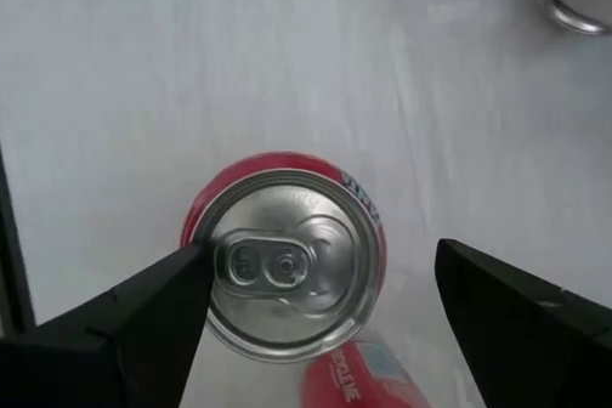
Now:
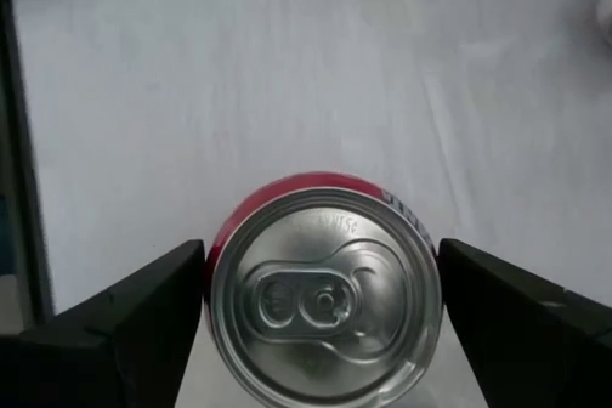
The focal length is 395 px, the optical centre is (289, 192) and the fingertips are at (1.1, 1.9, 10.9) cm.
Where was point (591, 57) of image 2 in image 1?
[530, 26]
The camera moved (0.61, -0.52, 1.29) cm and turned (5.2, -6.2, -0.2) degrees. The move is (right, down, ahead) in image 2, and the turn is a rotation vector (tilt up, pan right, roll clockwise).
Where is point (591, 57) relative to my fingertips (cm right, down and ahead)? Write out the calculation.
Same point in image 1: (530, 26)
Lens distortion: small
With the camera's turn undone = (530, 26) rotated by (-5.2, 6.2, 0.2) degrees = (584, 57)
Parallax in x = 584 − 591 = -7 px, too small to triangulate
Depth ≈ 21.2 cm
Right of the camera ≈ 16.5 cm
Down from the camera ≈ -7.4 cm
Offset = (right, down, depth) − fingertips = (16.5, -7.4, 21.2) − (1.1, 1.9, 10.9) = (15.4, -9.3, 10.3) cm
Between the fingers? no
